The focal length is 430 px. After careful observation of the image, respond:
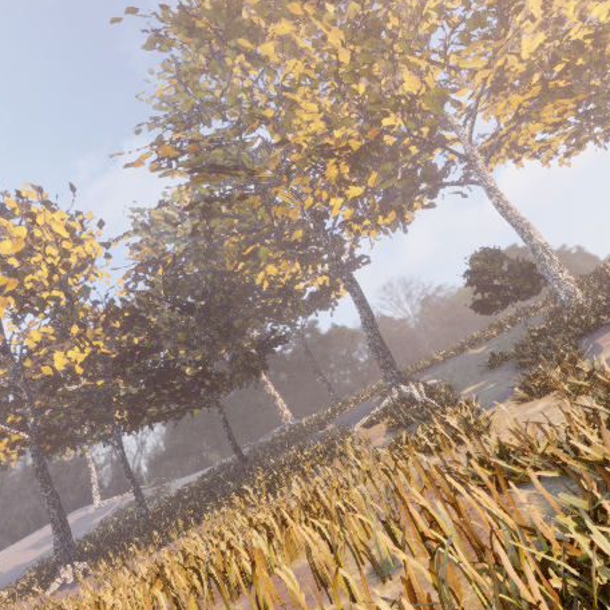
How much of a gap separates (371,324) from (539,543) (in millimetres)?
29988

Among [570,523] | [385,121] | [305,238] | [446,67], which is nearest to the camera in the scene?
[570,523]

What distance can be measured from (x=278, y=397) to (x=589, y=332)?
38.4 m

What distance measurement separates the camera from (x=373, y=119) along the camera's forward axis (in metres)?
29.1

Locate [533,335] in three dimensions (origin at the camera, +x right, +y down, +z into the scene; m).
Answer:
(13.44, 1.74, 27.16)

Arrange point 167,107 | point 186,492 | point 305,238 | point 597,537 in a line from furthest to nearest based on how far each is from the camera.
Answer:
point 305,238 → point 186,492 → point 167,107 → point 597,537

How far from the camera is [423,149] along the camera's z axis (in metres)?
35.1

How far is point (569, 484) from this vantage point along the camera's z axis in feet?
25.1

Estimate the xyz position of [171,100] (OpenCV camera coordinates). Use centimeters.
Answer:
(-1242, -1892, 3810)

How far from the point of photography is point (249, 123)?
29.0 metres

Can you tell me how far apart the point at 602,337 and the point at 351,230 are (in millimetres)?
22221

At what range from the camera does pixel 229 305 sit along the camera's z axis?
123ft

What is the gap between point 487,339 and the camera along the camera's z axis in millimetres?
37472

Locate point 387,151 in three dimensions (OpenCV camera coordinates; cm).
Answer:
(607, -1169, 3302)

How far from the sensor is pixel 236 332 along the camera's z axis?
3385cm

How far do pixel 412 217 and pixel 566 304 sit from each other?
2262 centimetres

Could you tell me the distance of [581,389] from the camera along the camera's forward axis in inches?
554

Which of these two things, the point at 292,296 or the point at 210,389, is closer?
the point at 210,389

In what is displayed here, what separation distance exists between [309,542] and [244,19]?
41.0m

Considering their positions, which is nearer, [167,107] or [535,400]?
[535,400]

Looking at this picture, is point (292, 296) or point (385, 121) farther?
point (292, 296)

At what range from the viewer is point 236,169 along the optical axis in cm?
2652

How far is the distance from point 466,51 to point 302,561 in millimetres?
27661
